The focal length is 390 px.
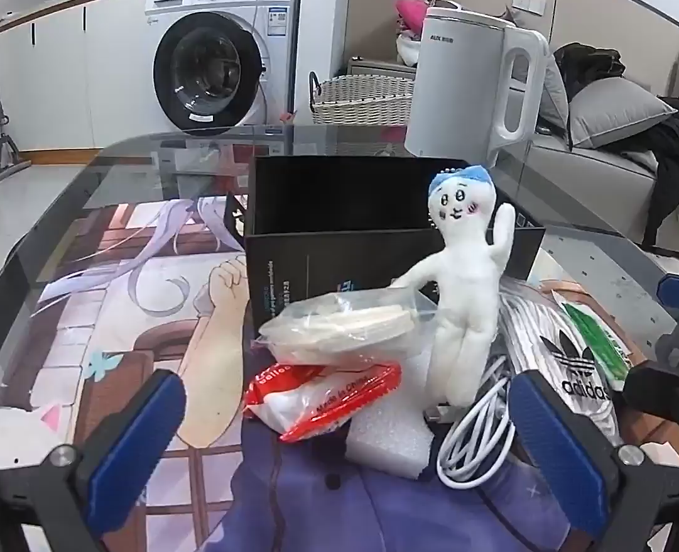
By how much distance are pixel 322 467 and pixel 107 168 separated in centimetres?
48.7

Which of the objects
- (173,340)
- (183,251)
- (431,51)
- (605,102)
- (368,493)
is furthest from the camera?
(605,102)

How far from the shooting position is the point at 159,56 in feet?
3.92

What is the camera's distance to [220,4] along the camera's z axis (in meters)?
1.09

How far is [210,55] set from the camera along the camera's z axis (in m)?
1.27

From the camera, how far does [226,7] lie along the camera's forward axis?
1099 millimetres

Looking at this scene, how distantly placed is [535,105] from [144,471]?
545 millimetres

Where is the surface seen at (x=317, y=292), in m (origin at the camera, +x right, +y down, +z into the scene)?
(-0.012, 0.008, 0.203)

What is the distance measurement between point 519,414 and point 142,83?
1.77 metres

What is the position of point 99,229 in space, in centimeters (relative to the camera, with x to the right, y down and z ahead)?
(-23.1, -4.2, 31.7)

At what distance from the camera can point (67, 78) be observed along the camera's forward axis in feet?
4.44

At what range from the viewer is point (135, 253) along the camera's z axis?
0.29m

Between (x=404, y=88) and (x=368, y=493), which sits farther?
(x=404, y=88)

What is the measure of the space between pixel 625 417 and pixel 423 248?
17.3 cm

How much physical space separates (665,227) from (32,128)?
316.2 centimetres

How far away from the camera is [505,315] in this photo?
18.5 centimetres

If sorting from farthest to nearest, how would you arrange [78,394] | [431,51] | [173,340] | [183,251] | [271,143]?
[271,143], [431,51], [183,251], [173,340], [78,394]

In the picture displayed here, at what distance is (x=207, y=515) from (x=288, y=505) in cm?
3.6

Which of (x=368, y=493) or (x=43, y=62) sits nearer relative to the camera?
(x=368, y=493)

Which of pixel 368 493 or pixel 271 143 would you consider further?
pixel 271 143

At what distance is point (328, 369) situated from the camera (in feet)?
0.54

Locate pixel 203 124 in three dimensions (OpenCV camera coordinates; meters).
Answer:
(-0.515, -0.564, 1.314)

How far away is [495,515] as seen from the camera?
0.14 metres
